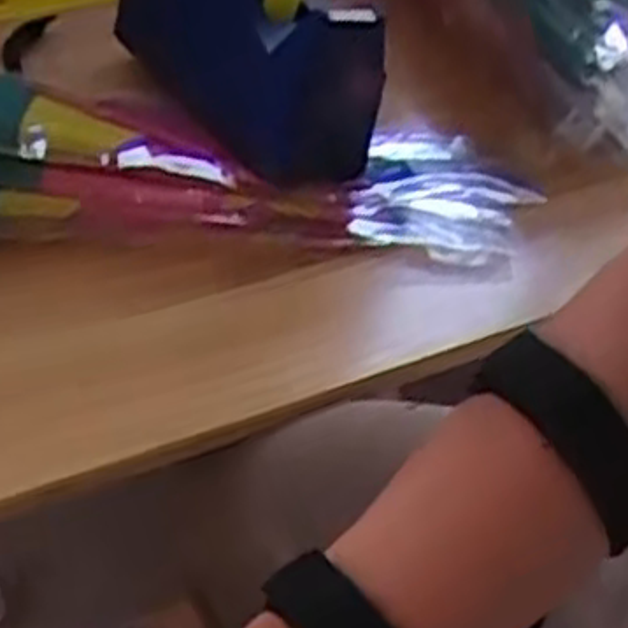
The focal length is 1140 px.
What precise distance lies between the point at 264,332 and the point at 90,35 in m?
0.296

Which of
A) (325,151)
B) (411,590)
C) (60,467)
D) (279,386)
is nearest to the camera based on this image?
(411,590)

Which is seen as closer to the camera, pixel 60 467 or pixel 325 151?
pixel 60 467

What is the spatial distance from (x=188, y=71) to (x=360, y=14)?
0.167m

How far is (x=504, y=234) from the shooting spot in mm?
682

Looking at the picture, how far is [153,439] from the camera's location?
0.563m

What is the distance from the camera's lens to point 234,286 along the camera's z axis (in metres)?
0.640

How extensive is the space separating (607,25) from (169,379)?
34.0 cm

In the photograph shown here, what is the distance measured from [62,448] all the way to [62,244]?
139 millimetres

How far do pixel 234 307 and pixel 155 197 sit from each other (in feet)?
0.245

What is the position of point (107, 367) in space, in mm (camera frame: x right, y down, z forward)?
(-109, 28, 602)

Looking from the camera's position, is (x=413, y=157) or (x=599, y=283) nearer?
(x=599, y=283)

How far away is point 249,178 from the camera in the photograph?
65.8cm

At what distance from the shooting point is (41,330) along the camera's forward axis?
1.999 feet

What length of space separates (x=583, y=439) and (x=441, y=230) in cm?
33.8

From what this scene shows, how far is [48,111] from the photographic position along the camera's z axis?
2.150 ft

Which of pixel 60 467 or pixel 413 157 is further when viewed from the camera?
pixel 413 157

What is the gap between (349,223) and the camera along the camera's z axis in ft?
2.196

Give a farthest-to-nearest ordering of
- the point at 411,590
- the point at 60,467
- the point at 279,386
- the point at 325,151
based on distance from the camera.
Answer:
the point at 325,151 → the point at 279,386 → the point at 60,467 → the point at 411,590

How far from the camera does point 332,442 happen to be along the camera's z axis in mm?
593

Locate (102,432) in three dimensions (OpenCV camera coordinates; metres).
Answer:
(-0.105, 0.059, 0.559)

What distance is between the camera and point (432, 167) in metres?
0.708

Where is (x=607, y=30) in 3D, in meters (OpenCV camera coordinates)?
(0.170, -0.163, 0.692)
